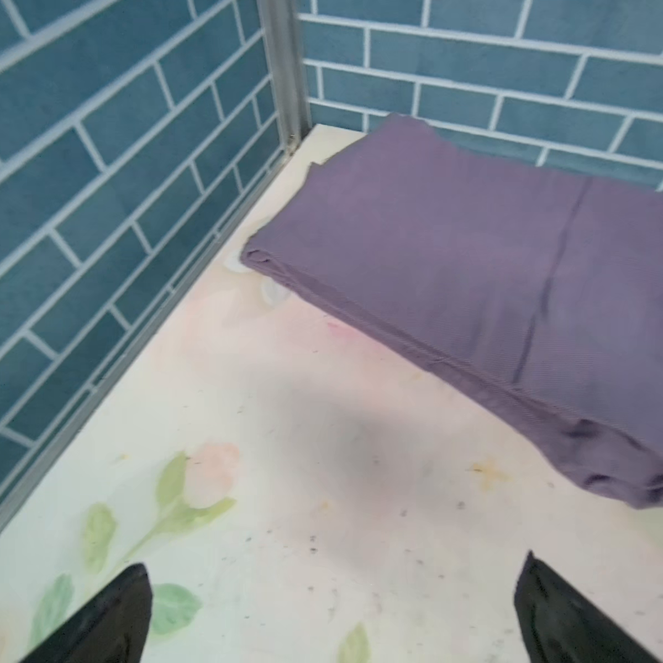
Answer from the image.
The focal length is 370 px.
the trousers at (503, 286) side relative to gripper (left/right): Right
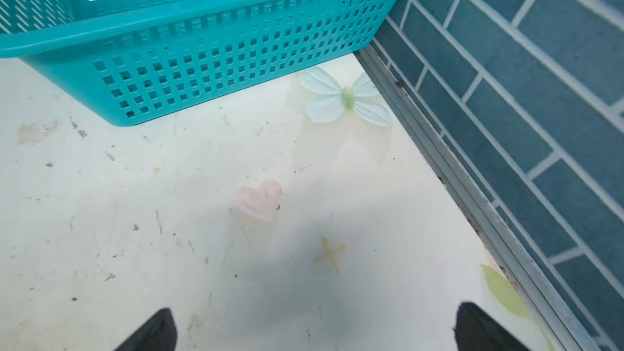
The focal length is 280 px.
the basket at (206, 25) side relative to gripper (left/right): Left
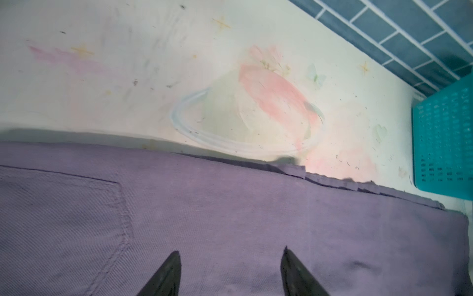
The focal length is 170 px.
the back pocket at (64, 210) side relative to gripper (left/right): Left
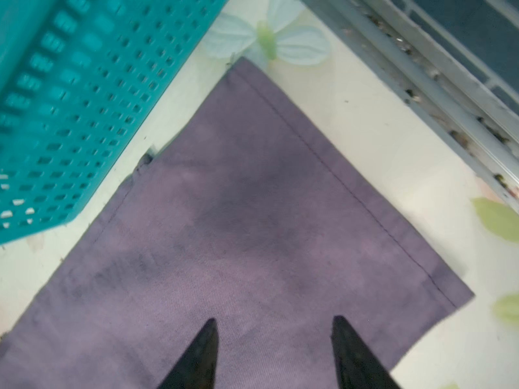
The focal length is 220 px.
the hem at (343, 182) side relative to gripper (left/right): Right
